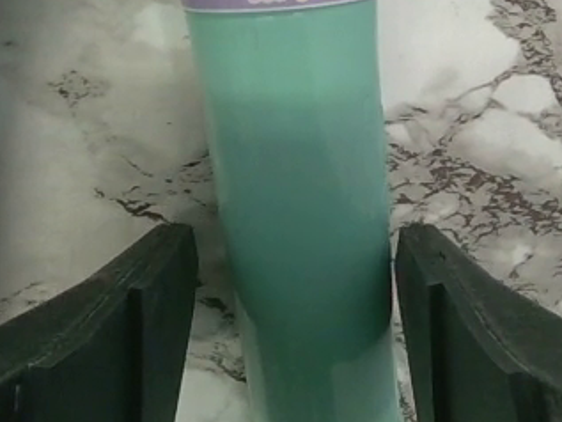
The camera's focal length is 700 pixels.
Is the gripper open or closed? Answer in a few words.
Open, with fingers apart

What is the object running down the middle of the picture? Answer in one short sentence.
It is a smooth green cylinder-shaped object.

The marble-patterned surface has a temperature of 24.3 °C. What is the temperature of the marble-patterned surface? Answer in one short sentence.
The marble-patterned surface is at 24.3 °C.

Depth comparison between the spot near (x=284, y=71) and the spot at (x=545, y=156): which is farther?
spot at (x=545, y=156)

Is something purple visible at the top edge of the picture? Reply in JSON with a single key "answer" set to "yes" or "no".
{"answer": "yes"}

